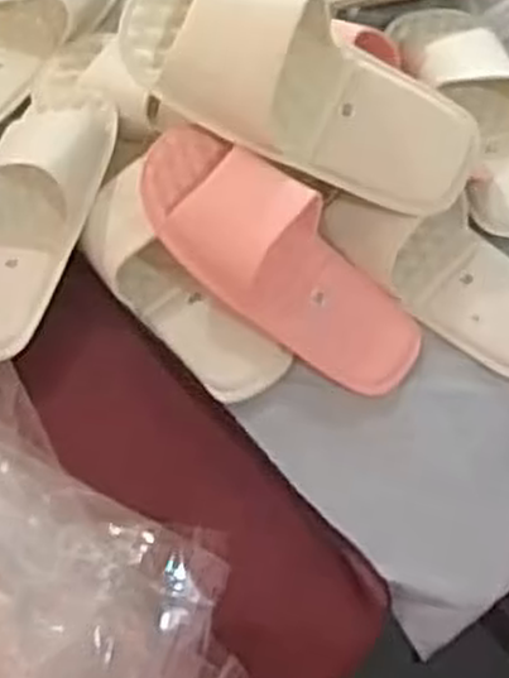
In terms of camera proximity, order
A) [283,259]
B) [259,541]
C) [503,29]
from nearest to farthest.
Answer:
[259,541], [283,259], [503,29]

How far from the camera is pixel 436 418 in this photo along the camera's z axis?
67.3 cm

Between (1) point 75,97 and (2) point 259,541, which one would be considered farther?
(1) point 75,97

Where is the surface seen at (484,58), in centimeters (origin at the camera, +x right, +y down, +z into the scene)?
(18.1, -22.0, 76.7)

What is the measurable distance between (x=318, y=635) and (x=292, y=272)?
0.774ft

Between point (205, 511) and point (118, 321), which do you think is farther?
point (118, 321)

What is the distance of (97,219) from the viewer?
714mm

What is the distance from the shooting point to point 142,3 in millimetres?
695

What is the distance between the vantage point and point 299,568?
2.033ft

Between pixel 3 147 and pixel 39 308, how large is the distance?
13.3cm

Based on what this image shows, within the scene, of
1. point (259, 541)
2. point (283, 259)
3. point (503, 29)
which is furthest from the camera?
point (503, 29)

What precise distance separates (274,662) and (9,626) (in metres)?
0.156

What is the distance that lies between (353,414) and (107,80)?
1.038ft

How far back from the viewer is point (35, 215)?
0.709 metres

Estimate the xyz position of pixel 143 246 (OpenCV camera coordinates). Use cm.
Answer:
(-8.1, -6.7, 71.2)

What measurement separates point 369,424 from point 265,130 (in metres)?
0.209

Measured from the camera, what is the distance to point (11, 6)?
0.845 m

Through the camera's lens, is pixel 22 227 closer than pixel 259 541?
No

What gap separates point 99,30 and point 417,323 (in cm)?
37.5

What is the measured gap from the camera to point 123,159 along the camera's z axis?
0.747 meters

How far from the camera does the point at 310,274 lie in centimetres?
69.4

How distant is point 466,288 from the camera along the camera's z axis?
2.315ft

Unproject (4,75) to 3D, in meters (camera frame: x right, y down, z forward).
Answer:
(-0.211, -0.223, 0.813)
